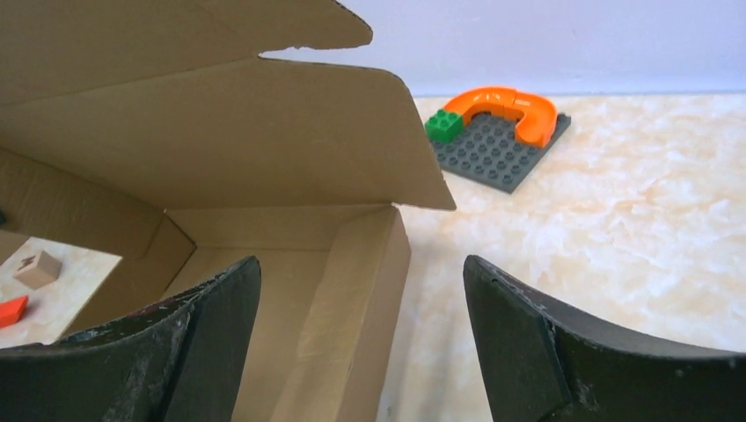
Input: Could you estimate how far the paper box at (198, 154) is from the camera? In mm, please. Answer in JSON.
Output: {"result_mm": 254}
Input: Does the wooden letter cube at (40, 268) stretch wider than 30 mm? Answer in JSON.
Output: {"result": true}
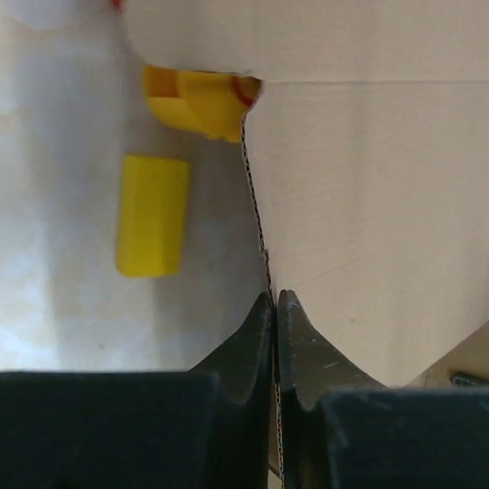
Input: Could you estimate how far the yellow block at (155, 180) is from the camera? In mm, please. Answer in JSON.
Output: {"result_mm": 178}
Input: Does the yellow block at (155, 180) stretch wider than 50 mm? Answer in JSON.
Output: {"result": false}
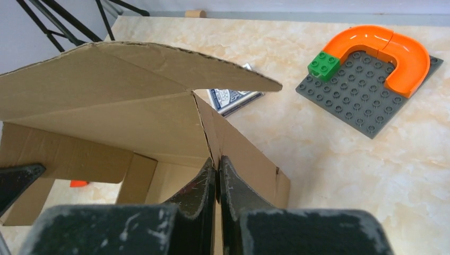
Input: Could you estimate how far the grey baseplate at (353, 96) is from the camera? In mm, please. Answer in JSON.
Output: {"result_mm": 314}
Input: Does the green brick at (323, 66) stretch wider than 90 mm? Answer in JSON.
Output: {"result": false}
